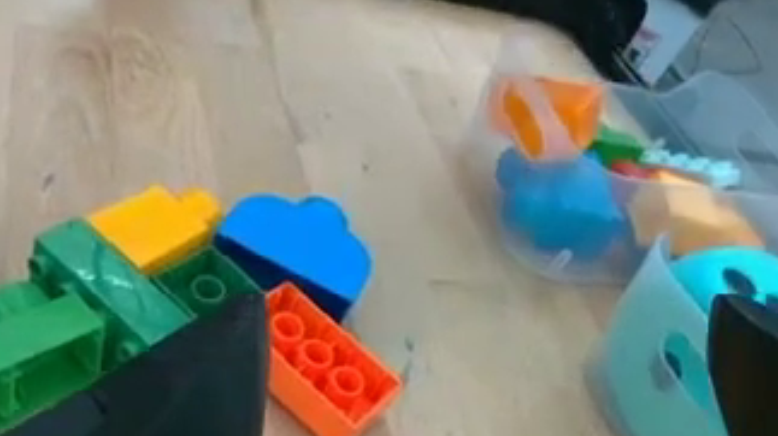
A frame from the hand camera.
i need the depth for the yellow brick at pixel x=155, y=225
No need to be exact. The yellow brick at pixel x=155, y=225 appears at a camera distance of 30 centimeters.
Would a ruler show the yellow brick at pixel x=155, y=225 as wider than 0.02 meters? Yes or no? Yes
